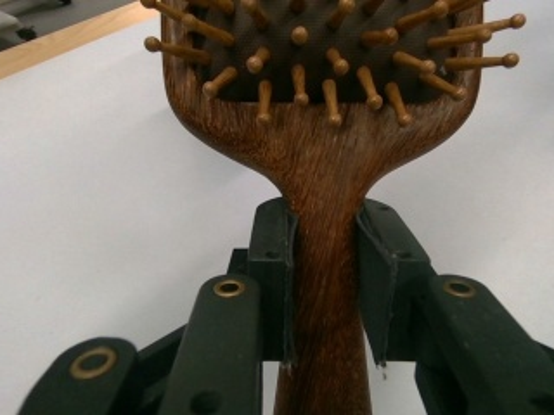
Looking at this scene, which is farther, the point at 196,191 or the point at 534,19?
the point at 534,19

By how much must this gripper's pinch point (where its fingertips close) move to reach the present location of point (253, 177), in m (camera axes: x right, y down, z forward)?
(-0.026, -0.026, 0.119)

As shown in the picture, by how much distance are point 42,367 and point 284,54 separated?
0.575ft

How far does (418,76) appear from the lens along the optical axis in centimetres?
7.8

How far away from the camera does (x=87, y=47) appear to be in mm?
342

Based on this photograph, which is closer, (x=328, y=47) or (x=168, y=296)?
(x=328, y=47)

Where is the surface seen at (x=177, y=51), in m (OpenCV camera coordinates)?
(-0.020, -0.031, 0.075)

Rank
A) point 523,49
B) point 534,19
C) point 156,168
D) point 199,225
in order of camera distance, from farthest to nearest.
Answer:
point 534,19, point 523,49, point 156,168, point 199,225

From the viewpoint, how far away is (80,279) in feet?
0.643

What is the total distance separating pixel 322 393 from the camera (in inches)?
3.23

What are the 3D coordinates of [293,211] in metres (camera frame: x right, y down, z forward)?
(0.004, 0.001, 0.084)

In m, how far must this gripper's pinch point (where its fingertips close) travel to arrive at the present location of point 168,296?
0.105

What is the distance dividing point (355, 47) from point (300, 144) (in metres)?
0.023

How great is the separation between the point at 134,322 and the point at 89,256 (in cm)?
5.0

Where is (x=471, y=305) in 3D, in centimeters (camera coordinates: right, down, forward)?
(3.2, 1.6, 6.0)

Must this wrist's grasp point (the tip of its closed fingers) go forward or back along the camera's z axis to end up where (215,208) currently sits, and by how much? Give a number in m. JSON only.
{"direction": "forward", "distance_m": 0.106}

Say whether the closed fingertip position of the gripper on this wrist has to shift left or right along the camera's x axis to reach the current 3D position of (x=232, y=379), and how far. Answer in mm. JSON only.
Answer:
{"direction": "left", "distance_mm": 18}

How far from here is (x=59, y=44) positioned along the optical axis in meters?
0.387

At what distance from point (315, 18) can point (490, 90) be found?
0.249 meters

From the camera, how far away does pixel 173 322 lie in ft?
0.586

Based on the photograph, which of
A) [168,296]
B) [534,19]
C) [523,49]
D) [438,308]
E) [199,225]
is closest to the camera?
[438,308]

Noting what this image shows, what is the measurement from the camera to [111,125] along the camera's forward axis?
27.1cm

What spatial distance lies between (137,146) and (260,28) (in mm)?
202

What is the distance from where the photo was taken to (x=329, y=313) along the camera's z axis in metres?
0.084

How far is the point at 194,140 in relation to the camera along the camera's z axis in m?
0.256
